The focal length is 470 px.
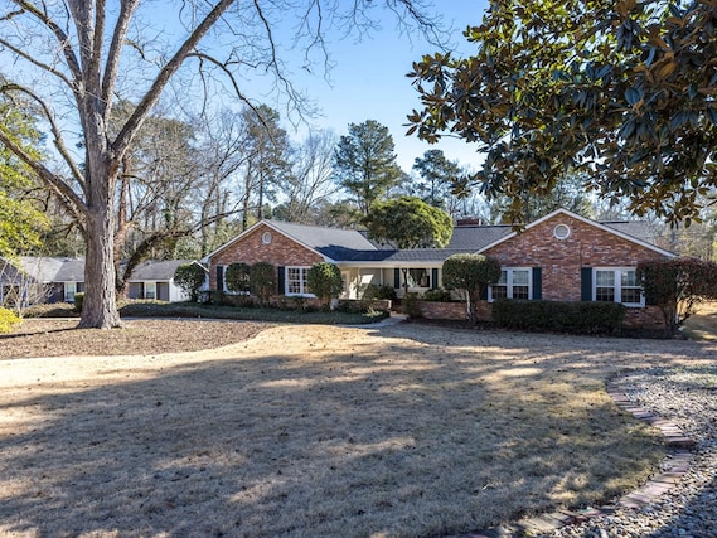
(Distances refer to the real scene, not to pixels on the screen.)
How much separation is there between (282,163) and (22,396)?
98.9ft

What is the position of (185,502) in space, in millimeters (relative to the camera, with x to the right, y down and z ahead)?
(-1282, 1733, 3546)

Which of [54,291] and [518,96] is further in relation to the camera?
[54,291]

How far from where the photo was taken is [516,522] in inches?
125

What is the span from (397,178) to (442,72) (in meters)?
34.0

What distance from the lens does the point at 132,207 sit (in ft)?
99.9

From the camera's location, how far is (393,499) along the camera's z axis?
3535 millimetres

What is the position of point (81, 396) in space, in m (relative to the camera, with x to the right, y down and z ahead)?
(-3.90, 1.79, 6.76)

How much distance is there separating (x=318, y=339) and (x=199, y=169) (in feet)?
52.2

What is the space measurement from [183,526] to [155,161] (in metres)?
19.9

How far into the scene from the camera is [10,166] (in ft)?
46.5

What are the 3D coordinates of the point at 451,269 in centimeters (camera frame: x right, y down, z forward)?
(326, 0, 1642)

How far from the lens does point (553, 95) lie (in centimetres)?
398

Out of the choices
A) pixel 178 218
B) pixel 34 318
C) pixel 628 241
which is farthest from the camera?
pixel 178 218

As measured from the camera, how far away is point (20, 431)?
522cm

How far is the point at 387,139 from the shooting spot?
37858 mm

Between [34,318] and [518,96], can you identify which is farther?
[34,318]

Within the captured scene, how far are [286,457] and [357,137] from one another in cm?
3577

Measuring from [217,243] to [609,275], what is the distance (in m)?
27.3

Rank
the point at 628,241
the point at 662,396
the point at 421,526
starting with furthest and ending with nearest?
the point at 628,241
the point at 662,396
the point at 421,526

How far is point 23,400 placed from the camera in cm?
653

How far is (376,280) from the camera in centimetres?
2416
